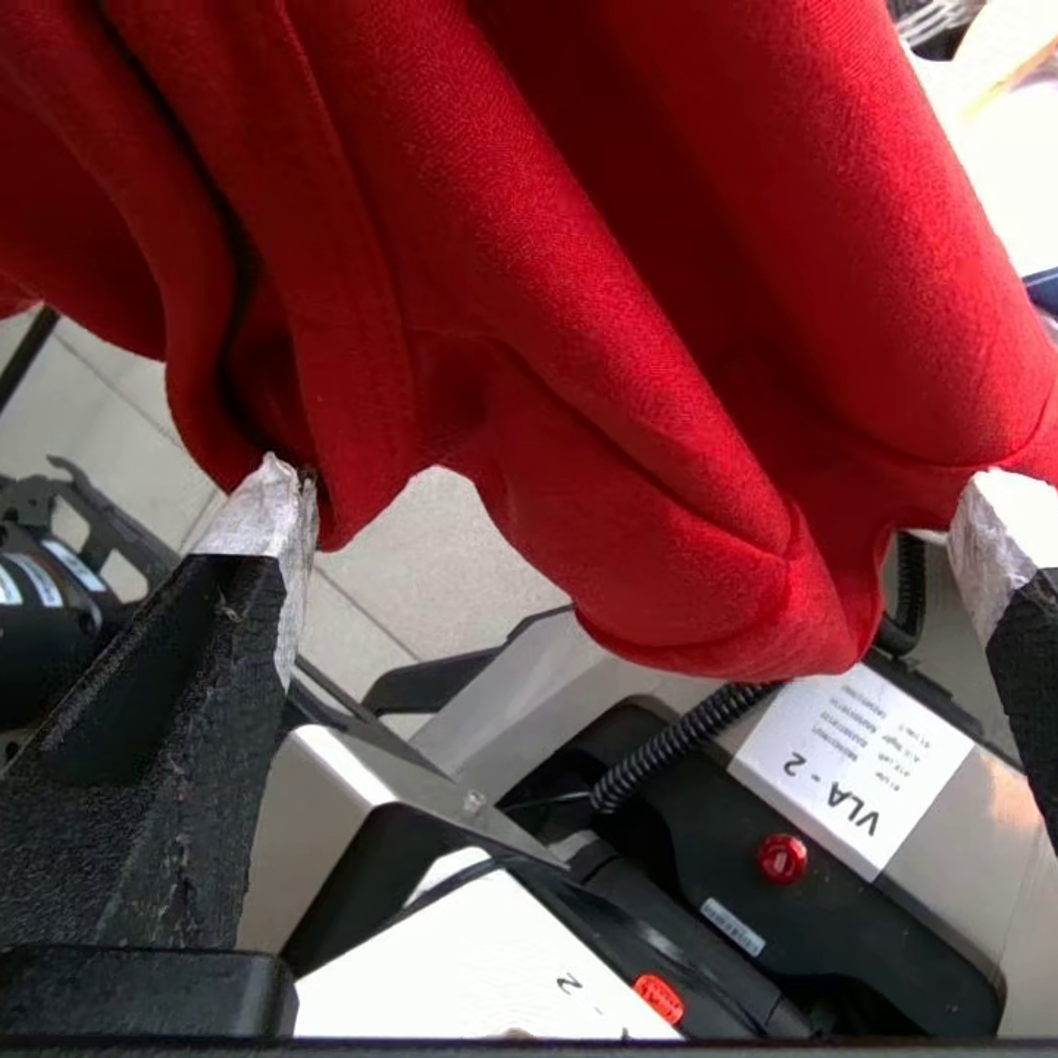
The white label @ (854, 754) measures 4.0 in across.
